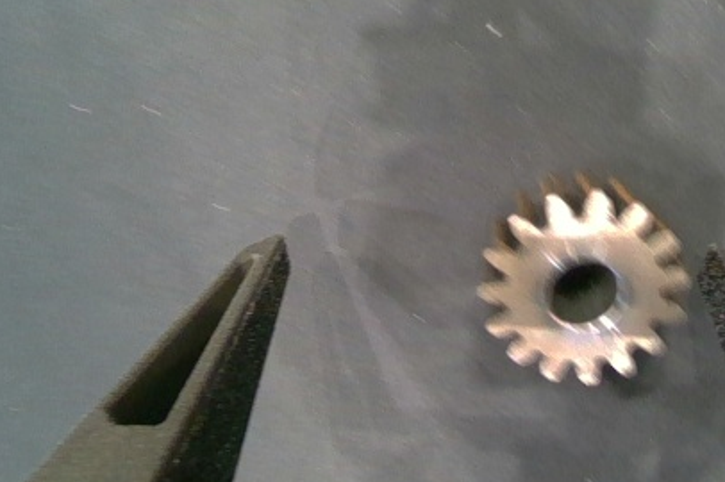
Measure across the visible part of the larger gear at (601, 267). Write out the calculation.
Real span ≈ 4.1 cm
Opposite edges: (512, 358), (653, 216)
Span in the image = √((653 - 512)² + (358 - 216)²) = 200 px
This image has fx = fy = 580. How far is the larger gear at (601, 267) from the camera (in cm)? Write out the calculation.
Distance from the camera = focal length · real span / span in the image = 580 · 4.1 / 200 = 11.9 cm
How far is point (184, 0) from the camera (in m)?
0.129
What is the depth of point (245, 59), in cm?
13.3
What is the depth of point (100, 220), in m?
0.150
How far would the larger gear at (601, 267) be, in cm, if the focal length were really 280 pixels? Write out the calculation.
Distance from the camera = focal length · real span / span in the image = 280 · 4.1 / 200 = 5.7 cm
